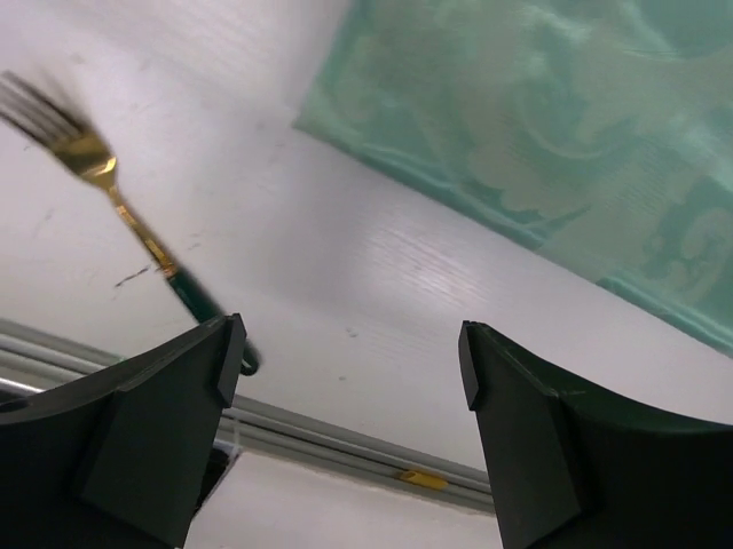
[request] How far does the surface at (x=694, y=196) lie from the point of view of this shot?
[reply] 9.1 in
[request] what depth is the surface at (x=556, y=145) at
[reply] 8.3 in
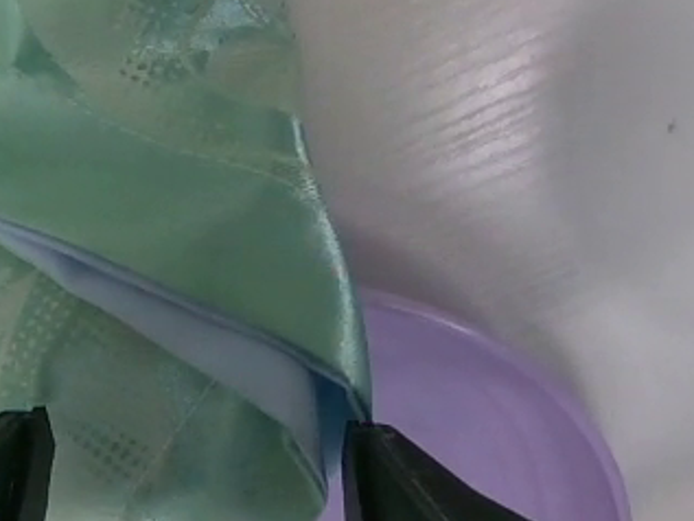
[request] How far does the surface at (x=283, y=340) lie from the point of view of this shot?
[reply] 5.5 in
[request] what depth is the surface at (x=660, y=373) at
[reply] 8.8 in
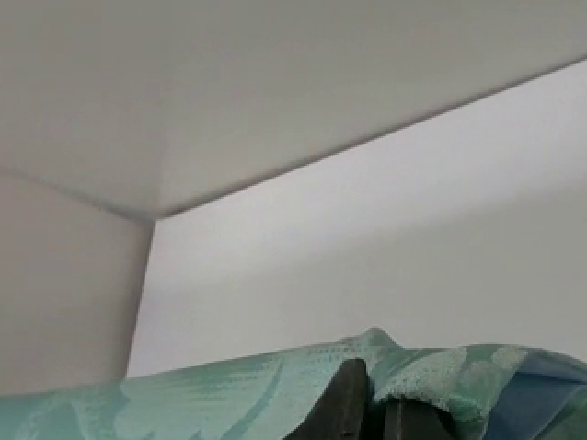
[request] How far does the surface at (x=558, y=76) lie from the point of view of this shot?
[reply] 26.1 in
[request] what depth is the surface at (x=300, y=107) at
[reply] 31.2 in
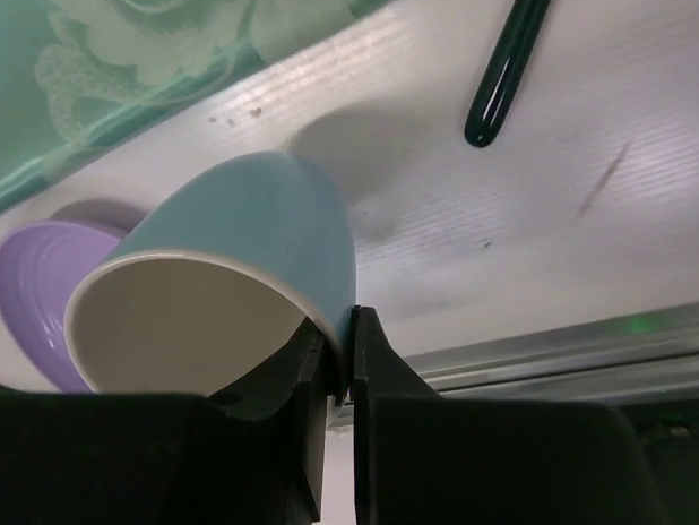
[request] How far does the surface at (x=36, y=366) lie from the point of view of this shot?
[reply] 14.0 in
[request] what depth is the surface at (x=630, y=35) at
[reply] 6.4 in
